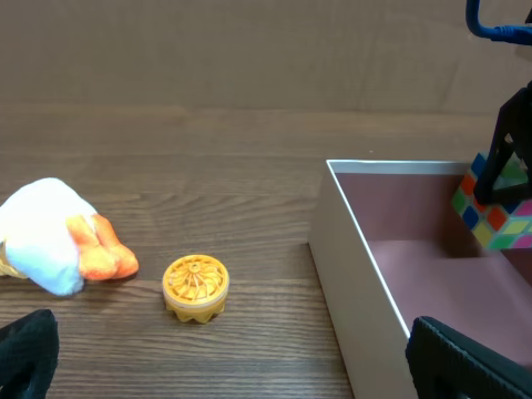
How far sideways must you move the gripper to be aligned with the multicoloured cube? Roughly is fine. right: 218mm
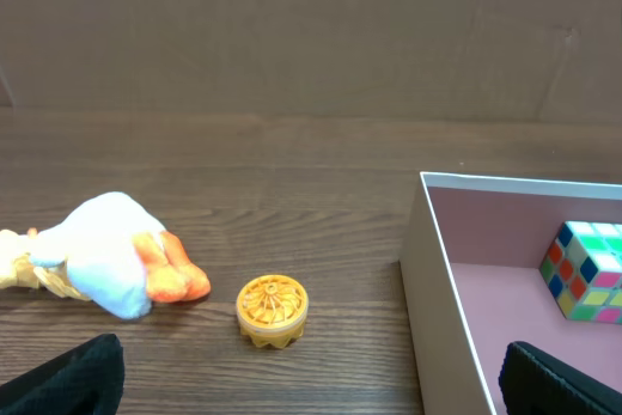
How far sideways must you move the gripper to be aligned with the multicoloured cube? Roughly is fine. right: 209mm
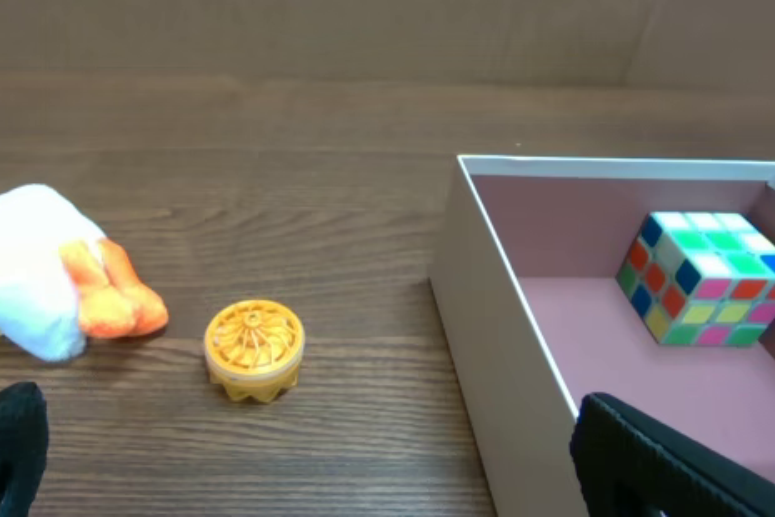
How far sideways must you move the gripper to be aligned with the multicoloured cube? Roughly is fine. right: 207mm
